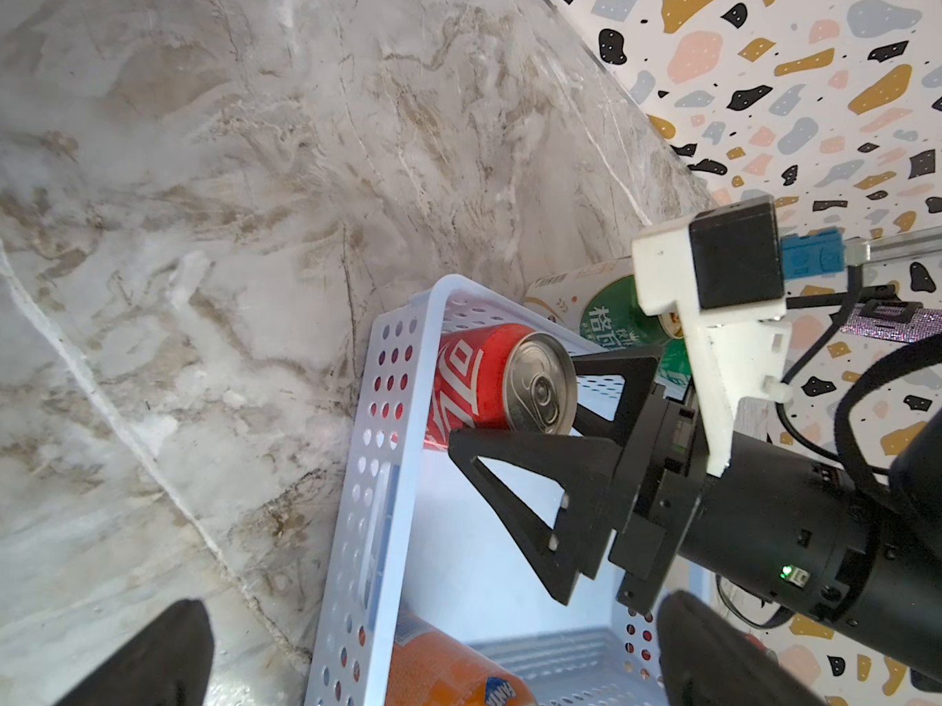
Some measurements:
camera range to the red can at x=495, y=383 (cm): 20.9
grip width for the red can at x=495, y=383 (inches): 1.8
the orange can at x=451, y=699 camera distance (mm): 211
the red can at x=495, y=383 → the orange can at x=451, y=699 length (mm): 136
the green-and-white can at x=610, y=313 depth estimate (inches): 12.6
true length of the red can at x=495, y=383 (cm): 7.2
